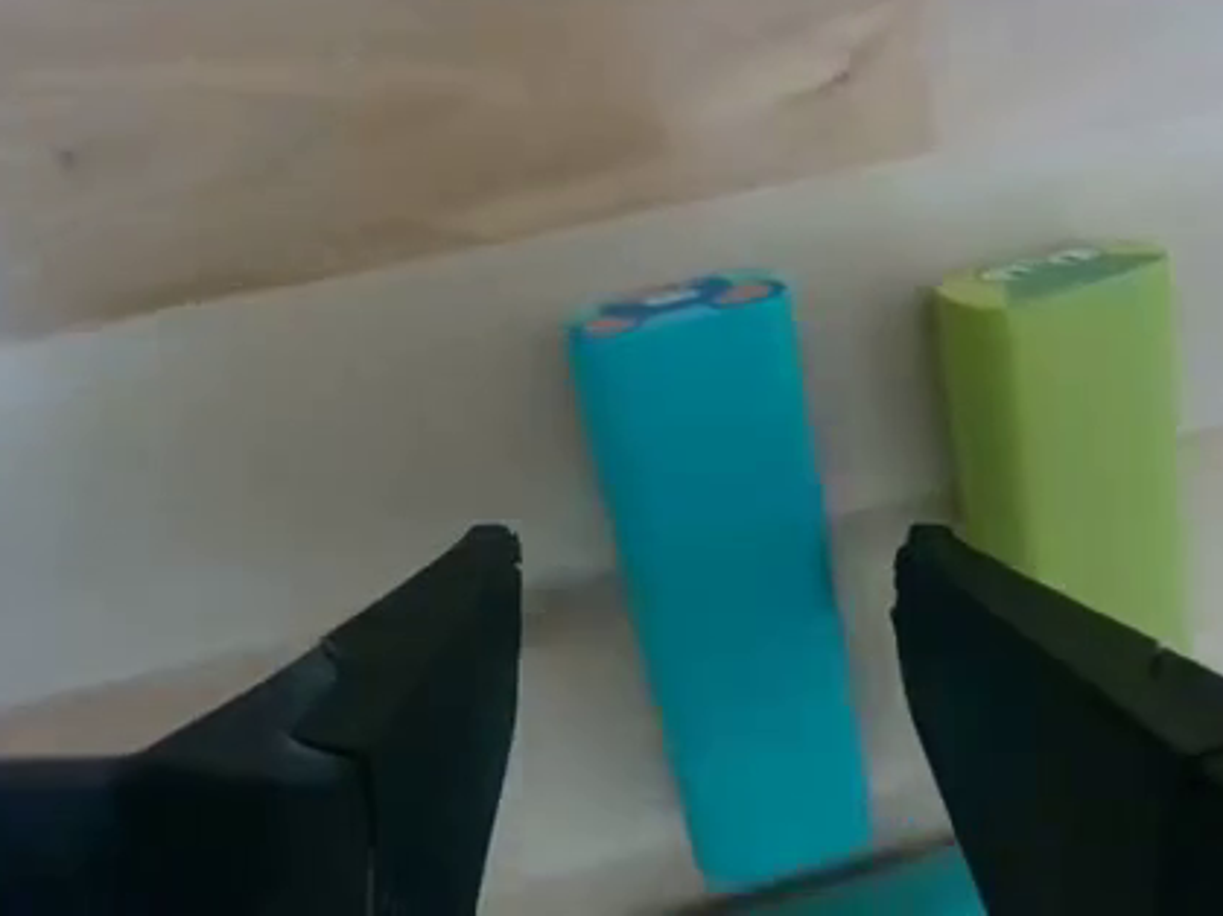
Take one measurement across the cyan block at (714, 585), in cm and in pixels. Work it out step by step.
Real span ≈ 2.3 cm
Edge pixels: (628, 603), (829, 563)
Span in pixels = sqrt((829 - 628)^2 + (603 - 563)^2) = 205 px
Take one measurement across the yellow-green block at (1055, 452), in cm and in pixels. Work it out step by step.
Real span ≈ 2.7 cm
Edge pixels: (949, 457), (1176, 447)
Span in pixels = sqrt((1176 - 949)^2 + (457 - 447)^2) = 227 px
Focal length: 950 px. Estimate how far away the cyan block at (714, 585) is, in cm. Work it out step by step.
Distance from the camera = focal length * real span / span in pixels = 950 * 2.3 / 205 = 10.7 cm
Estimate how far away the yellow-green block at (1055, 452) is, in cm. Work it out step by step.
Distance from the camera = focal length * real span / span in pixels = 950 * 2.7 / 227 = 11.3 cm
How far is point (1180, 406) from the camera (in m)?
0.128
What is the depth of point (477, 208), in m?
0.107
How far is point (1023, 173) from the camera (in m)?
0.114
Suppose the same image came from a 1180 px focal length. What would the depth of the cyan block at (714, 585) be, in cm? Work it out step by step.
Distance from the camera = focal length * real span / span in pixels = 1180 * 2.3 / 205 = 13.2 cm
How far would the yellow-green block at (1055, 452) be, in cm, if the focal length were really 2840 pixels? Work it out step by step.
Distance from the camera = focal length * real span / span in pixels = 2840 * 2.7 / 227 = 33.8 cm
